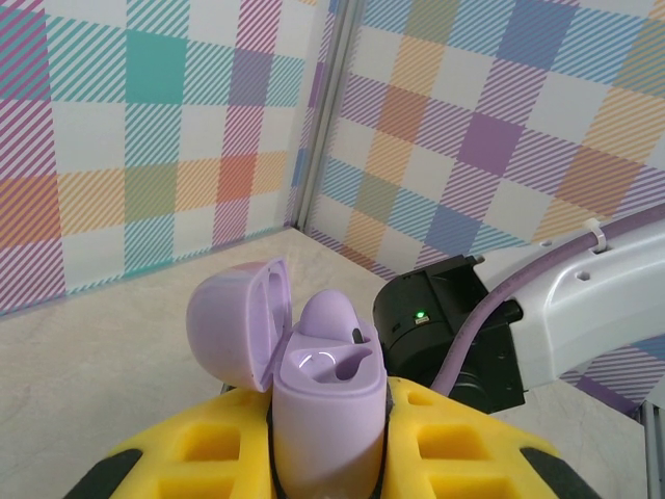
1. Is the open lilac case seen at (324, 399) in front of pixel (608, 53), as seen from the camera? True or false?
true
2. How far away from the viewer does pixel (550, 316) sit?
0.189 m
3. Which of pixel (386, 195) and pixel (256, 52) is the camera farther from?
pixel (386, 195)
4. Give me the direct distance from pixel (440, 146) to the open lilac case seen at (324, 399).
0.759 m
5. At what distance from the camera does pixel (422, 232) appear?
0.822 m
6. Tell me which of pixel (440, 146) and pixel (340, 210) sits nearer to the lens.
pixel (440, 146)
